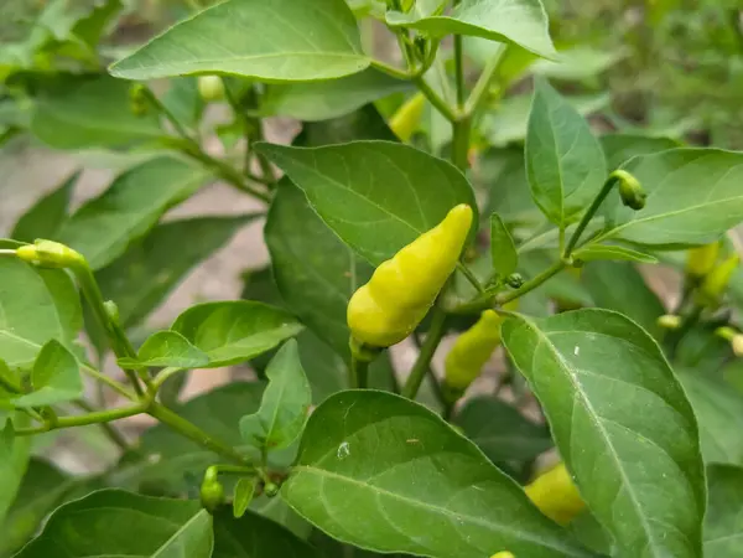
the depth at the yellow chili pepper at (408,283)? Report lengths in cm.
24.9 centimeters
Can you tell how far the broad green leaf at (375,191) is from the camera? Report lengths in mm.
268 millimeters
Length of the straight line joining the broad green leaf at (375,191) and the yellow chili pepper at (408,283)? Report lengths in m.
0.029 meters
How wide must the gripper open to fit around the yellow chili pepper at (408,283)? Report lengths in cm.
1.4 centimeters
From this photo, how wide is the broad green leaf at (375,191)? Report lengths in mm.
26 millimeters
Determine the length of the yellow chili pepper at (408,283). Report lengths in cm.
3.7 centimeters
